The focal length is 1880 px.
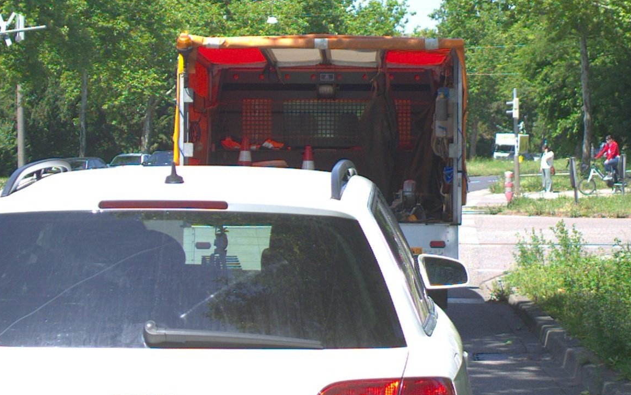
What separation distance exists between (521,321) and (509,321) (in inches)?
4.6

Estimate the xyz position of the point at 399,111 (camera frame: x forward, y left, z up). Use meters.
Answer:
(15.69, -0.70, 0.72)

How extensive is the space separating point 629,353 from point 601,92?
200 ft

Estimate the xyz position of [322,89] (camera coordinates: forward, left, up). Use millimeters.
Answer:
(17177, -63, 982)

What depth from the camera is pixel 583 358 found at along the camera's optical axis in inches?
508

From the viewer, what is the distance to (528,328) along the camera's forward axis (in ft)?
52.3

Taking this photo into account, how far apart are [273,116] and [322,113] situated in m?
0.46

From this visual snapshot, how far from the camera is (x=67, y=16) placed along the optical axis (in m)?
76.9

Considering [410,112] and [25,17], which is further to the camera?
[25,17]

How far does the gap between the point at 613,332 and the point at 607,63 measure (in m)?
66.6

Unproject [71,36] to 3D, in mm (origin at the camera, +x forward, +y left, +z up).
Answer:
(77419, 10082, 6624)

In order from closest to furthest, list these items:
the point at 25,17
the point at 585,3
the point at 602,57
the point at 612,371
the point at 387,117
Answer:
the point at 612,371 → the point at 387,117 → the point at 585,3 → the point at 602,57 → the point at 25,17

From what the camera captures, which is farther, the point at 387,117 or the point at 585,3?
the point at 585,3

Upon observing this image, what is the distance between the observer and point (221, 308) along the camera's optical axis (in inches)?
254

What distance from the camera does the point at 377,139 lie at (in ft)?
51.0

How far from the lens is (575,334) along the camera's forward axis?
14.2m

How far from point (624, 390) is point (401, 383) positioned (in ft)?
21.9

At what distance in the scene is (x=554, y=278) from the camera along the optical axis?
17934mm

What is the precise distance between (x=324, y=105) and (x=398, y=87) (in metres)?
1.70

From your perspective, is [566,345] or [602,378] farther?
[566,345]

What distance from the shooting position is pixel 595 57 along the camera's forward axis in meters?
77.7

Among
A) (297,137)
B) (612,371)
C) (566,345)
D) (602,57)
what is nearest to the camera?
(612,371)

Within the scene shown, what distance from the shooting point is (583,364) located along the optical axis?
12.9 meters
